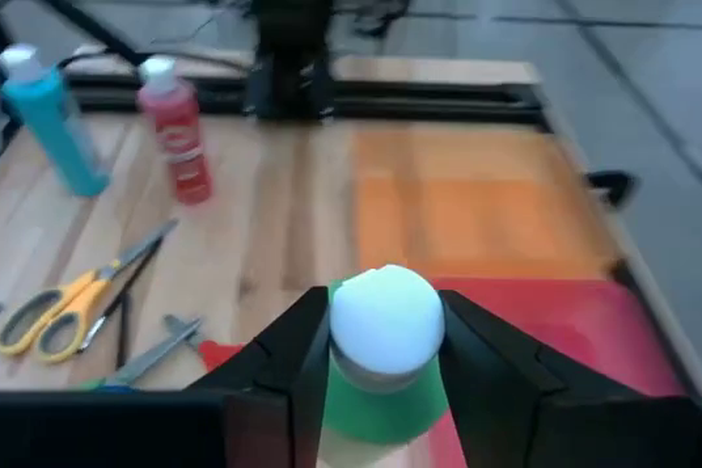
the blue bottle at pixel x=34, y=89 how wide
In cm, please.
About 4.9 centimetres.
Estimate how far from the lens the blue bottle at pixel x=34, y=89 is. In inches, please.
About 15.6 inches.
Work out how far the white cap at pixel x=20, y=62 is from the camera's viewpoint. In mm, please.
About 383 millimetres.
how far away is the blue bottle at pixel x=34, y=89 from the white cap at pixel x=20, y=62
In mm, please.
About 25 millimetres.
